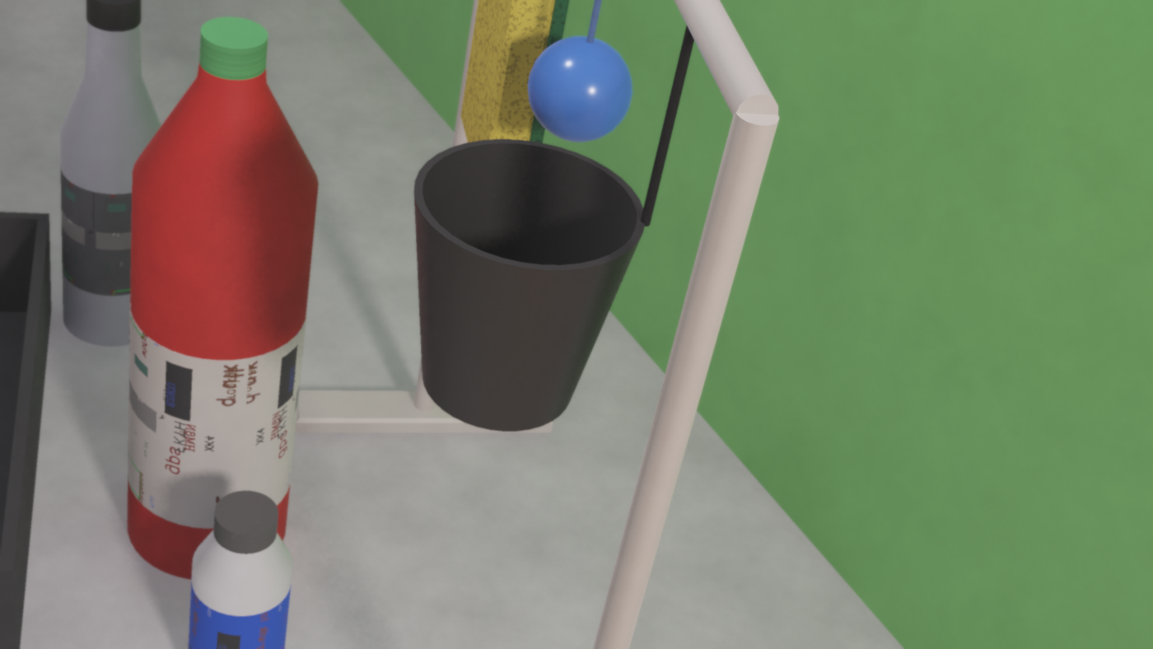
how far away is the bottle at (241,578) from the camera in this shot
[m]
Roughly 0.79 metres.

Report the depth value at the cup at (506,310). [m]
The depth is 0.57 metres.

I need to know if the spot at pixel (980,365) is closer than 1.2 metres to the camera.
Yes

Does the spot at pixel (571,406) appear deeper in the image than the spot at pixel (220,626)?
Yes

Any idea how far the cup at (506,310) is from the bottle at (241,578)? [m]
Somewhere around 0.29 metres.

Find the distance between the spot at pixel (571,406) and the spot at pixel (604,156). [m]
Estimated: 0.18 metres.

Of the two, the spot at pixel (604,156) and the spot at pixel (154,394), which one is farther back?
The spot at pixel (604,156) lies farther out.

If I'm looking through this camera, how far away is the spot at pixel (361,424)? [m]
It's 1.01 metres away.

